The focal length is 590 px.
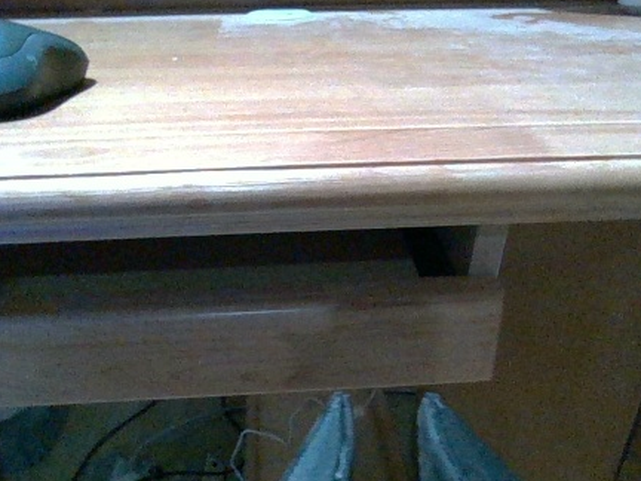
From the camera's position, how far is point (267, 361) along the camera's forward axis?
0.838 ft

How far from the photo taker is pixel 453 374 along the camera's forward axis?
26.7 centimetres

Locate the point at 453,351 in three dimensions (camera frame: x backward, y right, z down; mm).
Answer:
(-261, 59, 50)

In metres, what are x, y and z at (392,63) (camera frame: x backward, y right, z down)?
(-0.391, 0.047, -0.115)

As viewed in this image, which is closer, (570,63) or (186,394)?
(186,394)

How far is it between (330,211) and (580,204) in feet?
0.313

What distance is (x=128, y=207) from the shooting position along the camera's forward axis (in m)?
0.211

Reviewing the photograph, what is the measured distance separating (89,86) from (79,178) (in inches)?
6.01

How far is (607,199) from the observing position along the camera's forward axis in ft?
0.731

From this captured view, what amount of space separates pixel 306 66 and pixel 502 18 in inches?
11.28

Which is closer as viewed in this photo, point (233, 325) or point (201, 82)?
point (233, 325)

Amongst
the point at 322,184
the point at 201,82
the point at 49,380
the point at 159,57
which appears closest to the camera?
the point at 322,184

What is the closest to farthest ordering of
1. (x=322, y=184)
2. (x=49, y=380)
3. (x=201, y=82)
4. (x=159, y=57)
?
1. (x=322, y=184)
2. (x=49, y=380)
3. (x=201, y=82)
4. (x=159, y=57)

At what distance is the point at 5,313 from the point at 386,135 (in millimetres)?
174

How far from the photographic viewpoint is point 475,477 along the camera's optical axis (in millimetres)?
75

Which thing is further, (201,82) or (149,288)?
(201,82)

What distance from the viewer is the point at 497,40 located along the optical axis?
0.473 metres

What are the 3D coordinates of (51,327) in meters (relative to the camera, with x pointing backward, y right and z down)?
(-0.242, -0.111, 0.036)

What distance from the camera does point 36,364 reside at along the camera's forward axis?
24.9 centimetres

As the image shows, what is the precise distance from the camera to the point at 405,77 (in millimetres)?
353

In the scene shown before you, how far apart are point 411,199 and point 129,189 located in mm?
100

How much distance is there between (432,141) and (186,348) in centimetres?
13.3

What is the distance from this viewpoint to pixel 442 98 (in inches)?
11.97
